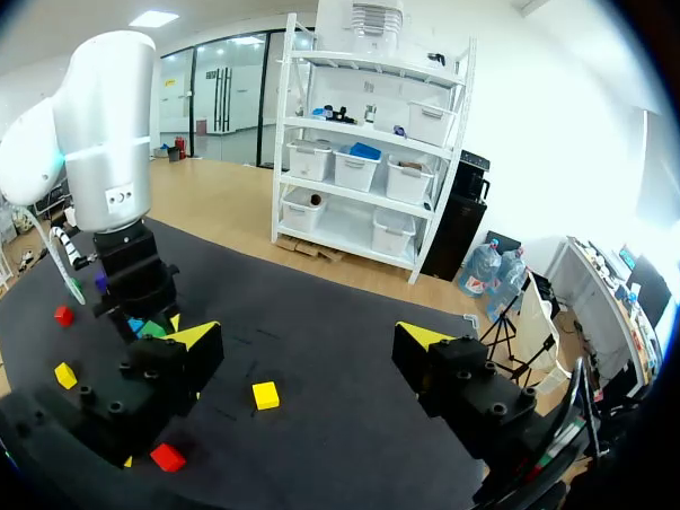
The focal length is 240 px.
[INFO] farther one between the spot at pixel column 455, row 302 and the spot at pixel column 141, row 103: The spot at pixel column 455, row 302.
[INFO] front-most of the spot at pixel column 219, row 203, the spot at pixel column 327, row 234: The spot at pixel column 327, row 234.
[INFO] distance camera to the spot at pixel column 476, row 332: 0.46 metres.
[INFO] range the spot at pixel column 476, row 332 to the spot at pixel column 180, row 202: 2.79 metres.
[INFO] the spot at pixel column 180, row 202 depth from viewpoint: 2.17 metres.
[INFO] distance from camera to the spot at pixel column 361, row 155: 1.47 metres.
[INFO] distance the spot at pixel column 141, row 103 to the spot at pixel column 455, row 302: 1.92 metres.
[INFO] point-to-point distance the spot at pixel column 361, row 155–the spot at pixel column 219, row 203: 1.65 metres.
